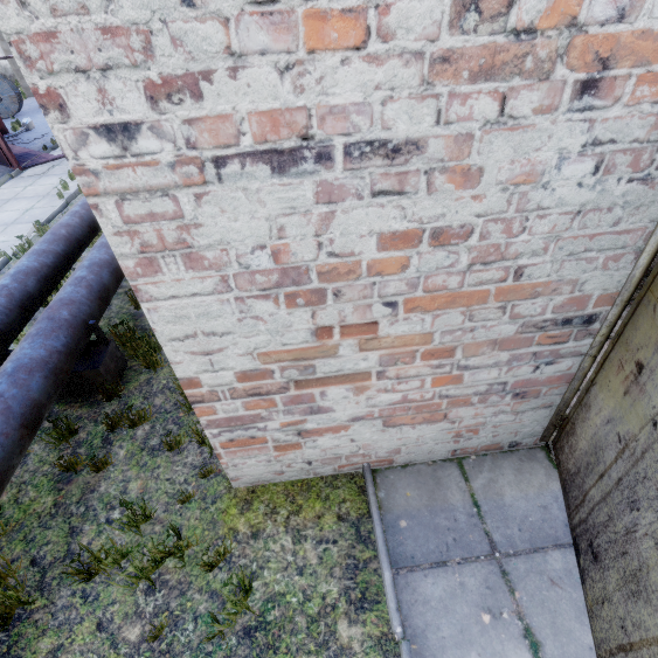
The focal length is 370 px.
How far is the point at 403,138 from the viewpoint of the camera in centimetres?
192

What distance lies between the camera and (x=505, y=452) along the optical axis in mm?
4155

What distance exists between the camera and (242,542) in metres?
3.66

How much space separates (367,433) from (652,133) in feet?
9.85

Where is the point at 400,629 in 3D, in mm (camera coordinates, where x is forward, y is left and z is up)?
(2958, -568, -2385)

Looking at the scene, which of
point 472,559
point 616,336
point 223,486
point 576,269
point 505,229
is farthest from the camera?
point 223,486

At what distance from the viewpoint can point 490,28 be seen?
1.66 m

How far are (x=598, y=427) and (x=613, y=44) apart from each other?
107 inches

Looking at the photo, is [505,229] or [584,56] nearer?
[584,56]

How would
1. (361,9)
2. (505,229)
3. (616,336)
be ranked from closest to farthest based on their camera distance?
(361,9)
(505,229)
(616,336)

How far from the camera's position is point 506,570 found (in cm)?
332

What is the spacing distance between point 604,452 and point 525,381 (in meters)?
0.79

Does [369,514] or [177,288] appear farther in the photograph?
[369,514]

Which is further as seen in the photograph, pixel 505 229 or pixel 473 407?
pixel 473 407

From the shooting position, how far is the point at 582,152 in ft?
6.76

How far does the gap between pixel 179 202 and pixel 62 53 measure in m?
0.72

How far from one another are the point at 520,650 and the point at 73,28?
4732 millimetres

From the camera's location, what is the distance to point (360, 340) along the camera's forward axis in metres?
2.83

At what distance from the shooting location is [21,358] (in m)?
3.98

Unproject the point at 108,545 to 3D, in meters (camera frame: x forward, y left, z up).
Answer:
(3.74, 2.19, -2.14)

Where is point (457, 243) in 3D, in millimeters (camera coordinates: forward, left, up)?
(2363, -819, 543)

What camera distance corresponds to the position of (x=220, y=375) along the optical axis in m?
2.93

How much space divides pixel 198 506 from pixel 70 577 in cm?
114
